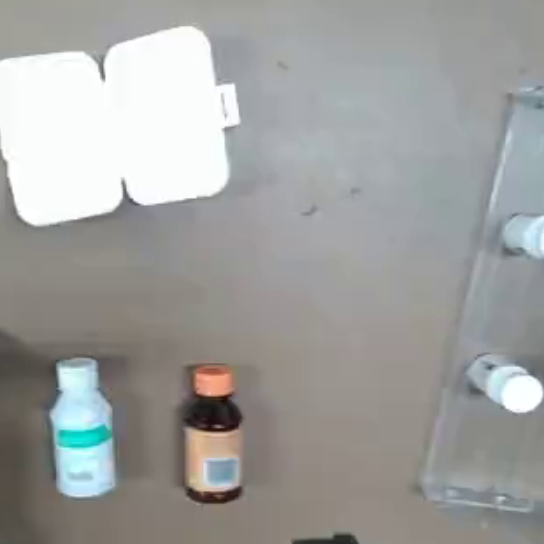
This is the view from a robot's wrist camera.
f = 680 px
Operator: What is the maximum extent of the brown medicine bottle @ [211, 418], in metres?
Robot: It comes to about 0.103 metres.
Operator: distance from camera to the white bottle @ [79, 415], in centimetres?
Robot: About 49.7 centimetres.
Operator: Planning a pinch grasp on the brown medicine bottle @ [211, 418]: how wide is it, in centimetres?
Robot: Around 4.2 centimetres across.
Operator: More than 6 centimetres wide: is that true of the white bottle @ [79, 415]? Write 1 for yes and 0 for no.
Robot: 0
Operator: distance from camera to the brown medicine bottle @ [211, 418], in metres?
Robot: The depth is 0.500 metres.
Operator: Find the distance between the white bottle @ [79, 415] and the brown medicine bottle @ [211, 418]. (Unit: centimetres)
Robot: I get 9.6 centimetres.
